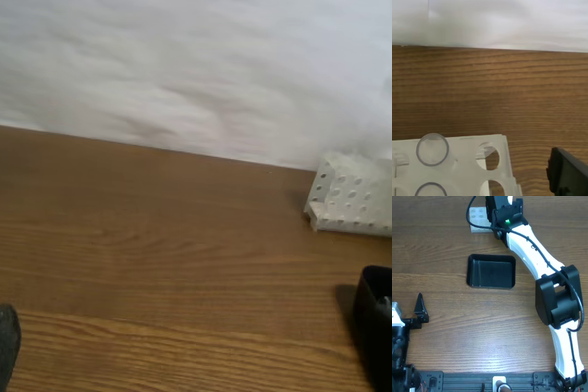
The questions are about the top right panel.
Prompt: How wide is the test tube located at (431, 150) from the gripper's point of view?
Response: 0.021 metres

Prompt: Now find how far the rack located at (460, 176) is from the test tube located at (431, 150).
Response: 0.025 metres

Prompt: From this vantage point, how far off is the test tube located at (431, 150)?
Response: 0.151 metres

